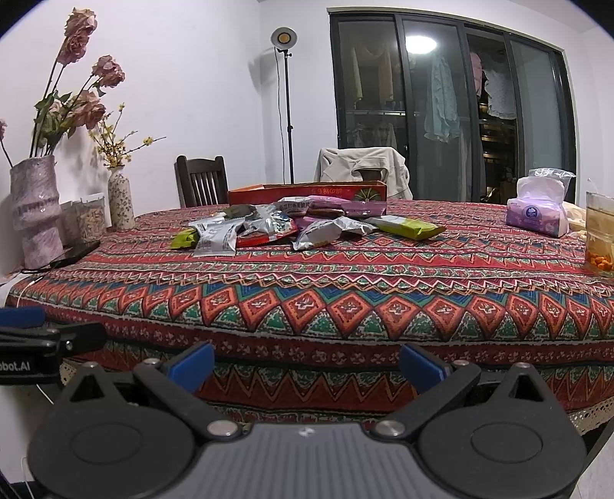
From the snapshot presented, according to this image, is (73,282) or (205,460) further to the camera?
(73,282)

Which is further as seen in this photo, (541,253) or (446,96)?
(446,96)

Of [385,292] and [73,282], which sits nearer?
[385,292]

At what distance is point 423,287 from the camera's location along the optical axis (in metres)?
0.24

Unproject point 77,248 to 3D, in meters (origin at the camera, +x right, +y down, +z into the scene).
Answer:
(-0.503, -0.062, 0.469)

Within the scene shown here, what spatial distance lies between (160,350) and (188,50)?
58.74 inches

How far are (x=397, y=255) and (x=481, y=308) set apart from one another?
5.84 inches

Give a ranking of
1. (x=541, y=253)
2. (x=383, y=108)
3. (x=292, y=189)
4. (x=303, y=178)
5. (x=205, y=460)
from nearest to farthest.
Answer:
1. (x=205, y=460)
2. (x=541, y=253)
3. (x=292, y=189)
4. (x=303, y=178)
5. (x=383, y=108)

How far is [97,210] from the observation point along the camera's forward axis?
0.60m

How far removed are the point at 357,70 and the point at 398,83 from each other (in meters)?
0.42

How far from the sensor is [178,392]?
0.218 ft

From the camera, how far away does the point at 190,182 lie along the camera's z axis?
1.12 meters

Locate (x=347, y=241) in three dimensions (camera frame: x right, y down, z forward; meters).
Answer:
(0.056, -0.050, 0.398)

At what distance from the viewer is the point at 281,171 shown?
7.153 feet

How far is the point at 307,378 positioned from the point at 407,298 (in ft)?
0.33

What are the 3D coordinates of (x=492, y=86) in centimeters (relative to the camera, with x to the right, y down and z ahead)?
(197.7, -205.1, 206.5)

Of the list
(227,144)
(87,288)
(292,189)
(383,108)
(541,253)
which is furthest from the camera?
(383,108)

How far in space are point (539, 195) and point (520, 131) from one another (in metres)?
2.11

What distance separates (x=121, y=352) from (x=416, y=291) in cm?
28.1

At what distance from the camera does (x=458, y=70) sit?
1852 millimetres

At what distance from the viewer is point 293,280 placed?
10.48 inches

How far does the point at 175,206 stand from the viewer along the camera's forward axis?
43.74 inches

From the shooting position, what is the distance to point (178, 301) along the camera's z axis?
0.766 feet
